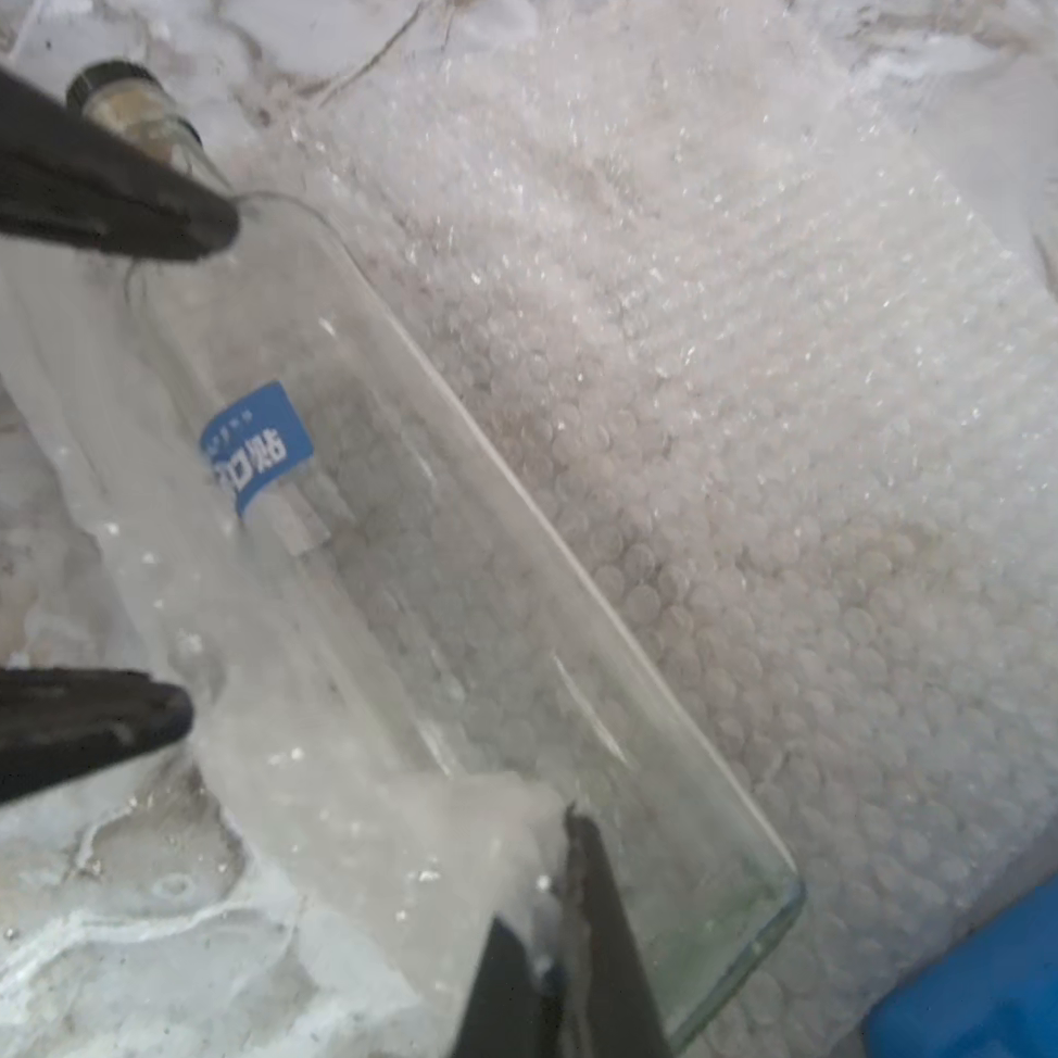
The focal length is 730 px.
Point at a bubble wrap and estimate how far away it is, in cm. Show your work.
Pixel: (911, 538)
Endpoints: (633, 0), (1003, 864)
Size in pixels = √((1003 − 633)² + (864 − 0)²) = 940 px
True size ≈ 32.0 cm
Distance from the camera = focal length × true size ÷ size in pixels = 730 × 32.0 ÷ 940 = 24.9 cm
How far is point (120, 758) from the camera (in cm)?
7.4
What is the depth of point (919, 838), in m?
0.190
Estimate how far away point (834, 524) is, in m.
0.226
